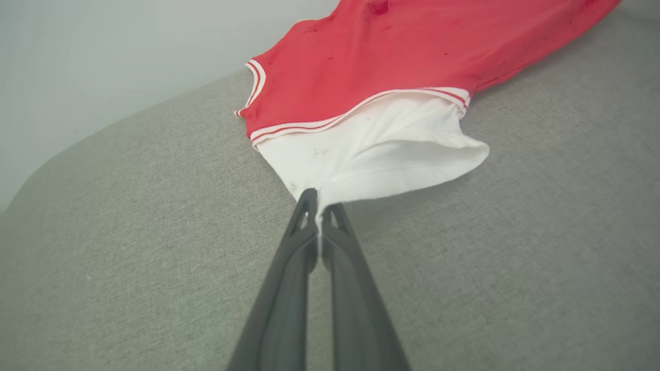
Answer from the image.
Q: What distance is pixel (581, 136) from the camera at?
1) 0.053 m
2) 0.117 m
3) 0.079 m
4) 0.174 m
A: 4)
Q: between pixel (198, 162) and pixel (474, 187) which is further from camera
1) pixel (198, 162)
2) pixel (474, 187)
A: 1)
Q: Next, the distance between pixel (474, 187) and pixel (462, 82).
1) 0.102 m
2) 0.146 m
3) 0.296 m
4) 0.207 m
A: 1)
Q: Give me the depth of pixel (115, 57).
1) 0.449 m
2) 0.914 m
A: 1)
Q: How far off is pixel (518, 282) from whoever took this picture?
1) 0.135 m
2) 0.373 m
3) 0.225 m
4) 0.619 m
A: 1)
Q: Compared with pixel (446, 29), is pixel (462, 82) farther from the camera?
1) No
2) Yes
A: 1)
